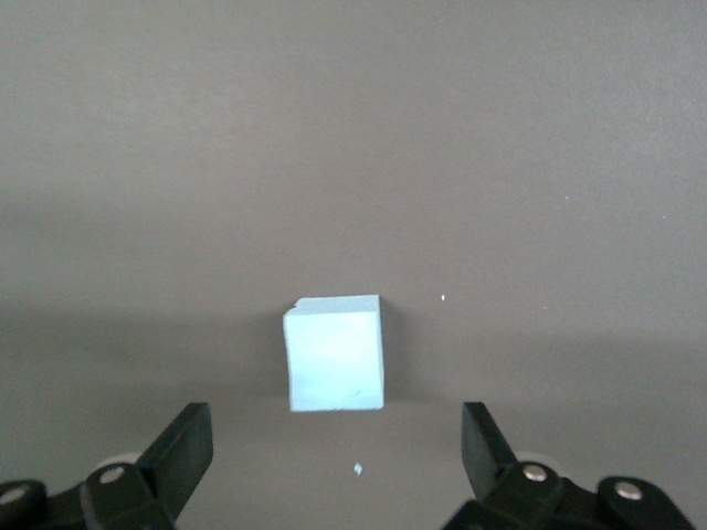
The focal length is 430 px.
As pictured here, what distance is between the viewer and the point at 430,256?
312 millimetres

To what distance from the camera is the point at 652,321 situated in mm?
311

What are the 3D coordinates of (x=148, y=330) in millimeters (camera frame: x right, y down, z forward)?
(-159, 49, 326)

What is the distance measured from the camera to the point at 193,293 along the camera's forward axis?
0.32 meters

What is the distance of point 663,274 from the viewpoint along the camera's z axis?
1.007ft

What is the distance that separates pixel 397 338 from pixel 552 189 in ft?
0.51

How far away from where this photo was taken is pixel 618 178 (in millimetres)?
300

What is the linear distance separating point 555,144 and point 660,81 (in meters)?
0.08

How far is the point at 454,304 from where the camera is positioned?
31.5 centimetres

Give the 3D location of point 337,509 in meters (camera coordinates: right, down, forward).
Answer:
(-0.015, 0.193, 0.336)

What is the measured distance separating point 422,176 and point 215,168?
0.15 metres

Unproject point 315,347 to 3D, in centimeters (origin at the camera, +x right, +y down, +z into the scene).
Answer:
(-2.5, 4.9, 26.0)

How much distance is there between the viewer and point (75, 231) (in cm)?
32.0

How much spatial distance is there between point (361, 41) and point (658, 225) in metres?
0.25

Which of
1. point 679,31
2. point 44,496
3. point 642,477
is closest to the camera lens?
point 44,496

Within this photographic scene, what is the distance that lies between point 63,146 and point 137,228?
0.08 meters

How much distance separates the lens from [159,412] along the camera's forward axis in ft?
1.09

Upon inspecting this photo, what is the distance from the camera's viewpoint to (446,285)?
31.4 centimetres

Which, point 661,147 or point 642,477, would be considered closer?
point 661,147

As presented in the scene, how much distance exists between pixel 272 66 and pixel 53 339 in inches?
10.50

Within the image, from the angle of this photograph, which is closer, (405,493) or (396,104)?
(396,104)

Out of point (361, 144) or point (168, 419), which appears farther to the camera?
point (168, 419)

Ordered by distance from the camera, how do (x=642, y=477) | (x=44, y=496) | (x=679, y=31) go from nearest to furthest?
(x=44, y=496), (x=679, y=31), (x=642, y=477)
